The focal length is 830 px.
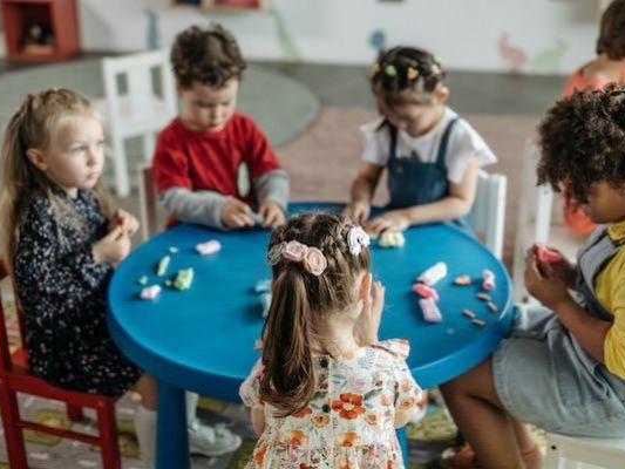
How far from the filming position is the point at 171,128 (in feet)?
6.94

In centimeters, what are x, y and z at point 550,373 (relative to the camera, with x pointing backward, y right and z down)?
(-161, 46, 27)

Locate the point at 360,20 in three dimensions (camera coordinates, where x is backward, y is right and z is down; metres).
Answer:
(-5.24, 0.30, -1.35)

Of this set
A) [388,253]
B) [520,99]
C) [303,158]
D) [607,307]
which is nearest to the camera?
[607,307]

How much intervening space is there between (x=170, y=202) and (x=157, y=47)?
380 centimetres

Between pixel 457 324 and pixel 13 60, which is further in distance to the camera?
pixel 13 60

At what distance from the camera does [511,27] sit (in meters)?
5.04

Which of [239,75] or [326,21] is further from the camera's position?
[326,21]

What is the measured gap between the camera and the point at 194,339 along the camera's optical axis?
1.52 meters

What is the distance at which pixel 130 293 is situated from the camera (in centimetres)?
168

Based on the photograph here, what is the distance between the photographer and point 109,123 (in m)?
3.56

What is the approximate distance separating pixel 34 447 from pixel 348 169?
83.8 inches

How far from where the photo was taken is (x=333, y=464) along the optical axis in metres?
1.29

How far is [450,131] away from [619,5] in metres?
0.64

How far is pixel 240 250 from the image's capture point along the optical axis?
1.86m

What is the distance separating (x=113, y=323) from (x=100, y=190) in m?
0.44

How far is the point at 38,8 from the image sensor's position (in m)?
5.61

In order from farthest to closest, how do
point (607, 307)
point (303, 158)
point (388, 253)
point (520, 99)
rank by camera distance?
point (520, 99), point (303, 158), point (388, 253), point (607, 307)

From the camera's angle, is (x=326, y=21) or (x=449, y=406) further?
(x=326, y=21)

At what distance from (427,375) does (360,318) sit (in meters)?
0.19

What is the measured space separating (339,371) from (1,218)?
874 millimetres

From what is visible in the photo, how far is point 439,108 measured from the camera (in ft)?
6.63

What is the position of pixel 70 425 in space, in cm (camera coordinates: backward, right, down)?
(-216, -62, 49)
